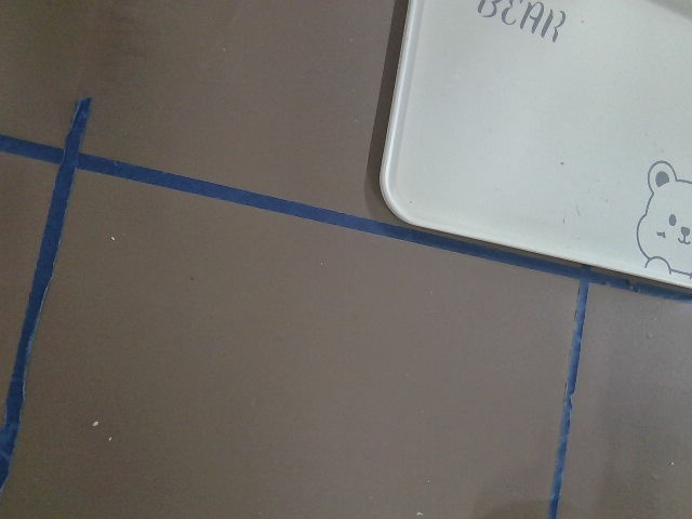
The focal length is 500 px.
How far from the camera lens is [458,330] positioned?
38.8cm

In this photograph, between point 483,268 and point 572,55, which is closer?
point 483,268

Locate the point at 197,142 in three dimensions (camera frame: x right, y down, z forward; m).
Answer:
(-0.098, -0.079, 0.331)

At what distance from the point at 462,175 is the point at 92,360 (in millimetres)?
289

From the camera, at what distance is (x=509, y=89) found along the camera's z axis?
0.406 meters

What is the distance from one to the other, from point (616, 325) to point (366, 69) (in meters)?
0.303

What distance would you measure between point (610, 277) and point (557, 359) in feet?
0.290

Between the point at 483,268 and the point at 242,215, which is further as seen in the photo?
the point at 483,268

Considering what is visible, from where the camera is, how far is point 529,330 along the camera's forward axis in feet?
1.340

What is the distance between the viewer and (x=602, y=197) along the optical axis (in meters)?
0.432

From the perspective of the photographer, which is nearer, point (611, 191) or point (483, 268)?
point (483, 268)

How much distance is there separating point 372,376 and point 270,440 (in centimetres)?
8.3

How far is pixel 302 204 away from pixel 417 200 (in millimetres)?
88

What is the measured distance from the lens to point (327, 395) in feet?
1.163

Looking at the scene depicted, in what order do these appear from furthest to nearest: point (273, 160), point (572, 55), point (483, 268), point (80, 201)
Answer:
point (572, 55)
point (483, 268)
point (273, 160)
point (80, 201)

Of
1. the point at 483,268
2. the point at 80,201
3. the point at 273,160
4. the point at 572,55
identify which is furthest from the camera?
the point at 572,55

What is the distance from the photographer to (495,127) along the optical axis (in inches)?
15.78

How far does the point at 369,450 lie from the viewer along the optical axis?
14.29 inches

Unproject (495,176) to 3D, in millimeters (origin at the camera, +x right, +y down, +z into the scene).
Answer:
(118, -68, 399)

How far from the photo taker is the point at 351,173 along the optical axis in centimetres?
36.4

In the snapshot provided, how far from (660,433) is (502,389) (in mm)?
173

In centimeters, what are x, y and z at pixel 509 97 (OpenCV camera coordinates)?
(13.2, -13.3, 40.5)

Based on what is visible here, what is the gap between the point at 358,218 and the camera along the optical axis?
36.5 cm
